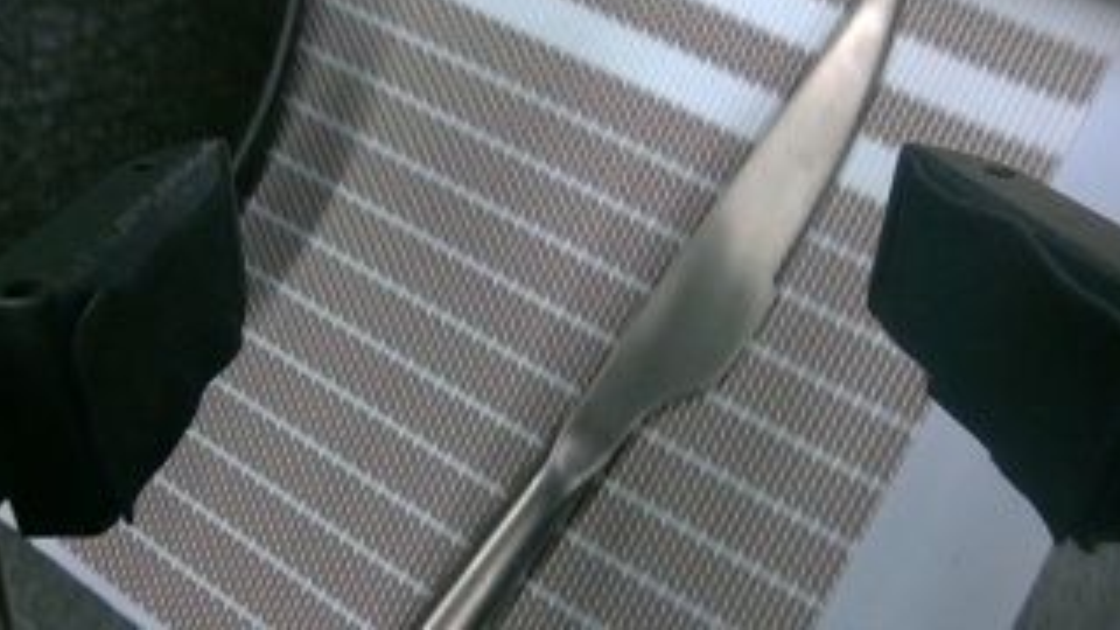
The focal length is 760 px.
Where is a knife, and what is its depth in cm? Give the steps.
Pixel: (708, 306)
Edge pixels: (659, 286), (743, 344)
Size in the image = √((743 - 659)² + (344 - 286)²) = 102 px
Real size ≈ 2.0 cm
Distance from the camera = focal length · real size / size in the image = 760 · 2.0 / 102 = 14.9 cm
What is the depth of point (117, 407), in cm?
6.9
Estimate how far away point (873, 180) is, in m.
0.155
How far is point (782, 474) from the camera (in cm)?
15.1
